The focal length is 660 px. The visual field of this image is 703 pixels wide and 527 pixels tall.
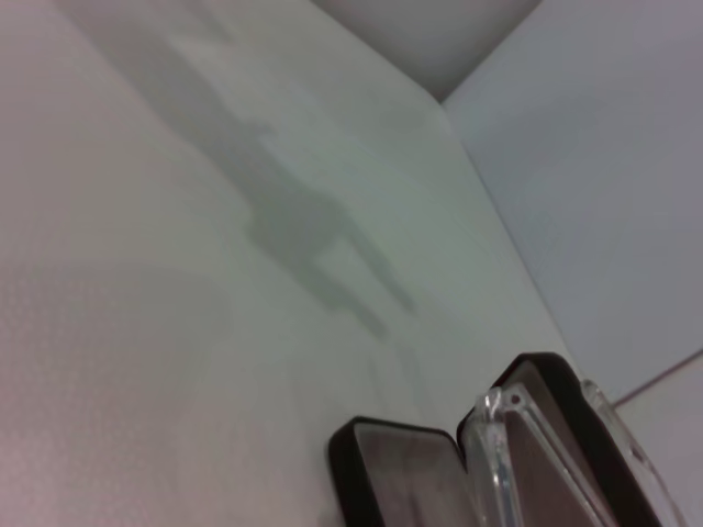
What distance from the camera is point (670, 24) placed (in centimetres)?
54.6

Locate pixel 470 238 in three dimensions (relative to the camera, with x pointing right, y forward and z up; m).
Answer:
(0.088, 0.522, 0.021)

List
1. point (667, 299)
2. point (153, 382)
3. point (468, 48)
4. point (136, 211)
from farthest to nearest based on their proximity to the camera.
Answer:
point (468, 48), point (667, 299), point (136, 211), point (153, 382)

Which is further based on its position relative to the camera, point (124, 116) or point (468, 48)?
point (468, 48)

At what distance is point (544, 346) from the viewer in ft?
1.60

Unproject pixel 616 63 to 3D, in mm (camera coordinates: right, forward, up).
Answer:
(220, 573, 173)

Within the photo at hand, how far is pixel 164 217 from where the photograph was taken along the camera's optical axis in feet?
0.94

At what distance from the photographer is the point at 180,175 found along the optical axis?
31.4 cm

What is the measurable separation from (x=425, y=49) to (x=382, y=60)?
0.05 metres

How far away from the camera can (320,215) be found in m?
0.38

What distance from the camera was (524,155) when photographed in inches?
24.24

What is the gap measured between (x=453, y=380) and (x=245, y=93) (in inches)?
8.49

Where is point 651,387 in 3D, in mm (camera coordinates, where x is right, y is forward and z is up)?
(202, 463, -84)

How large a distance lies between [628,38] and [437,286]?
0.31 meters

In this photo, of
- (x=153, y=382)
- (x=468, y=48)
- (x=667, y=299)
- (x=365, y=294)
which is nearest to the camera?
(x=153, y=382)

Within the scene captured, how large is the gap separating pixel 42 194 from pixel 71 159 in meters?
0.03

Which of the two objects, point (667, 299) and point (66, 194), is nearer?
point (66, 194)

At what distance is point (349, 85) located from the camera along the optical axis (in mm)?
557

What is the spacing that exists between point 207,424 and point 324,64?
38.5cm

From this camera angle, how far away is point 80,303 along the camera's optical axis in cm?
22.8

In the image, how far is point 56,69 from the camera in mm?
296

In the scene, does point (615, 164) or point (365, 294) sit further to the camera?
point (615, 164)

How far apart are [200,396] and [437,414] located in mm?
135
